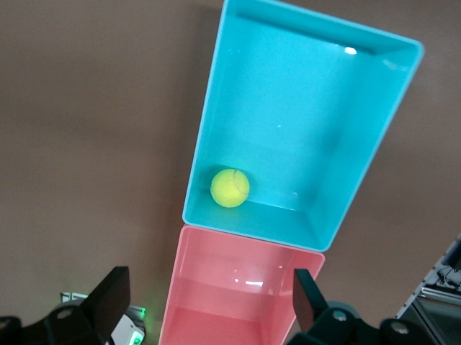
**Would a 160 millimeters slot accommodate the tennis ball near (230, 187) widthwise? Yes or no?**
Yes

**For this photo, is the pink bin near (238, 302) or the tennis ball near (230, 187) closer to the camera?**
The tennis ball

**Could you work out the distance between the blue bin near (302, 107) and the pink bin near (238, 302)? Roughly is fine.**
454 millimeters

